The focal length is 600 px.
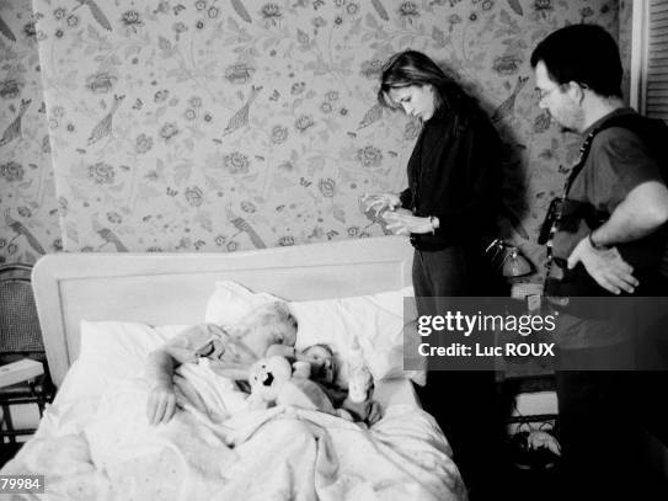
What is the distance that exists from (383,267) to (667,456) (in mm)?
1287

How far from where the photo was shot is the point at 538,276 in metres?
2.55

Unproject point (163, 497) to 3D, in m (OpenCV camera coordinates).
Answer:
(-0.41, 0.59, 1.42)

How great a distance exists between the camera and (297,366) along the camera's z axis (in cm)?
180

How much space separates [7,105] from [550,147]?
233cm

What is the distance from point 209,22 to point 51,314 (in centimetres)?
132

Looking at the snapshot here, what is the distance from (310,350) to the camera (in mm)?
1965

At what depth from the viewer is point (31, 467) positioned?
1.58 metres

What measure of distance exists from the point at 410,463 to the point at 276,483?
346mm

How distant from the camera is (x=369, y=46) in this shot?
92.1 inches

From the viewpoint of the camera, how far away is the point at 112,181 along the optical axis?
94.2 inches

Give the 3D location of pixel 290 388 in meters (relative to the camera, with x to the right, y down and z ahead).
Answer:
(-0.12, 0.39, 1.67)

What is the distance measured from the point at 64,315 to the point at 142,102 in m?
0.91

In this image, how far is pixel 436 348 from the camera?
7.42 feet

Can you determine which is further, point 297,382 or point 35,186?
point 35,186

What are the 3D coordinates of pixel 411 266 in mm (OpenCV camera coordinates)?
(320, 66, 2456)

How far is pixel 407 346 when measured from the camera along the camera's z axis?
84.8 inches

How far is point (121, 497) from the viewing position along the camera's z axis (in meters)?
1.45

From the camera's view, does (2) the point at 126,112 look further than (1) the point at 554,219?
Yes

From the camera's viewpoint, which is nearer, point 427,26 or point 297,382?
point 297,382

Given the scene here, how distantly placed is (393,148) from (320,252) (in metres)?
0.52
